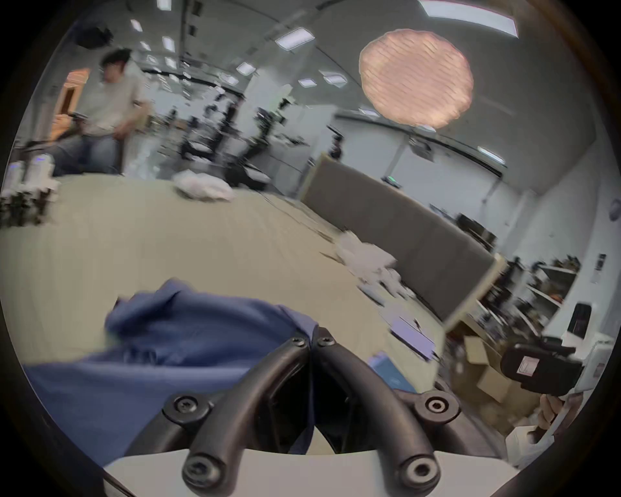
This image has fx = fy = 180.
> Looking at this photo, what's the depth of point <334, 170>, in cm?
96.1 cm
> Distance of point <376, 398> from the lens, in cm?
4.9 cm
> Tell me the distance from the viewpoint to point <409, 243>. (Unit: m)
0.718 m
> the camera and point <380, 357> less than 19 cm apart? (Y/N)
N
